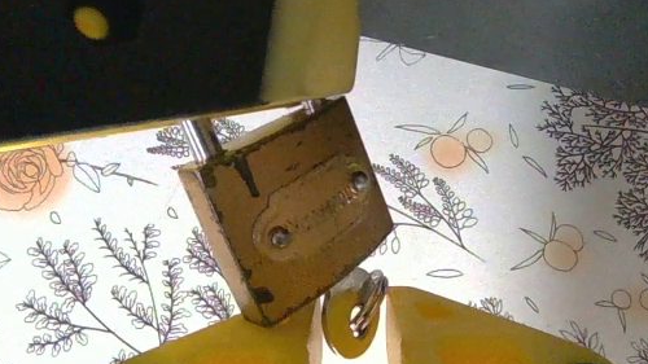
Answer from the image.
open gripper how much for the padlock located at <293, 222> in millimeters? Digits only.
28
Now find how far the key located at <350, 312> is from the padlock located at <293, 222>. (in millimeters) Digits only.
25
